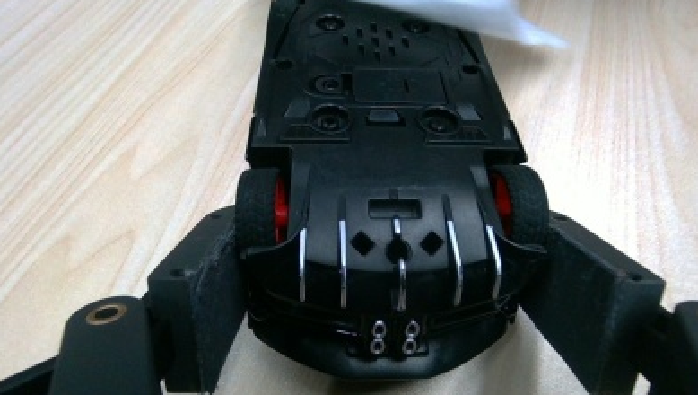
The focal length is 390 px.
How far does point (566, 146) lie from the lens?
13.1 cm

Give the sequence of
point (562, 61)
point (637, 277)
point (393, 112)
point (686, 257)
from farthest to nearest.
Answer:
point (562, 61)
point (686, 257)
point (393, 112)
point (637, 277)

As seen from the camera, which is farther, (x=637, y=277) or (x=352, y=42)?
(x=352, y=42)

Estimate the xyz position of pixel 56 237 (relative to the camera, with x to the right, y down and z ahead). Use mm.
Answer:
(-102, 14, 135)

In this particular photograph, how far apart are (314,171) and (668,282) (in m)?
0.10

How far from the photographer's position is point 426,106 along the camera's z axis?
8.9 centimetres

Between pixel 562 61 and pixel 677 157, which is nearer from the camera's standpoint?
pixel 677 157

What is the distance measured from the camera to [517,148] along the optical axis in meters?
0.08

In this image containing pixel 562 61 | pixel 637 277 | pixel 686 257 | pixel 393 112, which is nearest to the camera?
pixel 637 277

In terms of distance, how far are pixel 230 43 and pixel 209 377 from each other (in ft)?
0.49

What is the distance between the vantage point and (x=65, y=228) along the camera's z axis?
0.446 feet

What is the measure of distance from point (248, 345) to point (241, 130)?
80mm

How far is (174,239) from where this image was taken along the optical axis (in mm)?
129

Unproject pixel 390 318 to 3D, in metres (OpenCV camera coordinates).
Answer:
(0.008, 0.023, 0.073)

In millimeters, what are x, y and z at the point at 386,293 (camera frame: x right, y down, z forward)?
(7, 17, 70)

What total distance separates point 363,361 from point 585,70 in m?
0.14

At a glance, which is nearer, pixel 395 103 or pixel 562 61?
pixel 395 103

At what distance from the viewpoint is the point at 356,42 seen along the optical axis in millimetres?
105

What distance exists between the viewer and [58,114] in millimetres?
165

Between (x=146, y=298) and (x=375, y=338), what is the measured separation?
4.1 cm

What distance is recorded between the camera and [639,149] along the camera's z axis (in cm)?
12.7

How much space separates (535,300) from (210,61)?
0.16 m

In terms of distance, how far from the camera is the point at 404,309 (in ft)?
0.23
